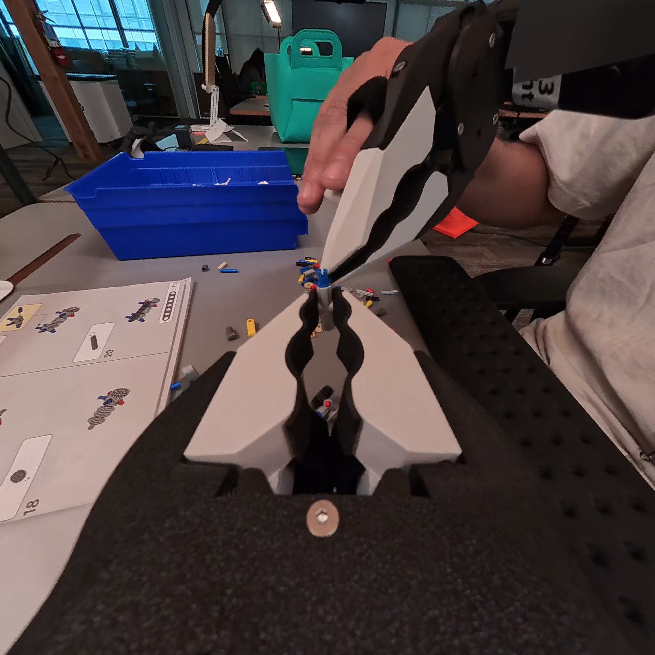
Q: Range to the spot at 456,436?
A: Roughly 6.8 centimeters from the viewpoint.
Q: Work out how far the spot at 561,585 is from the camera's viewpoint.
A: 4.5 centimeters.
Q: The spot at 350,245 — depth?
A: That's 14.0 centimeters.
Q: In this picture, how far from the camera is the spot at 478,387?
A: About 23.4 centimeters.
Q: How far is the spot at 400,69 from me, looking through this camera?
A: 12.5 centimeters.
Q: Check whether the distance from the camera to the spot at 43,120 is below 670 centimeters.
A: yes
